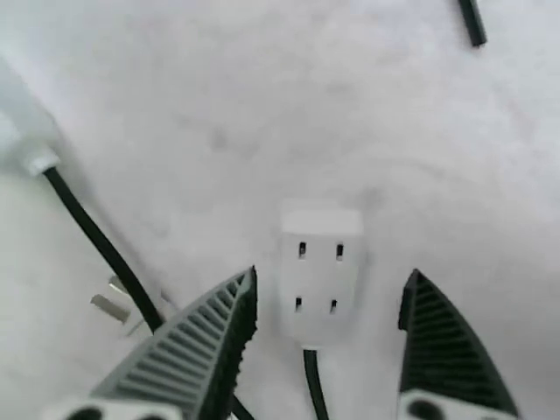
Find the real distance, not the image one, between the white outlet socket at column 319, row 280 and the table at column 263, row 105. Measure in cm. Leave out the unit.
6.6

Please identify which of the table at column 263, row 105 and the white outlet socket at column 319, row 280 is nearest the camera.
table

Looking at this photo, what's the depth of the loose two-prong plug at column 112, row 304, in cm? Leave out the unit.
15.7

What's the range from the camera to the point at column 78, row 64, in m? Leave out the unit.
0.123

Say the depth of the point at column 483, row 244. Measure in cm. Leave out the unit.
13.6

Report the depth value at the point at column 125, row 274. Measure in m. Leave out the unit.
0.149

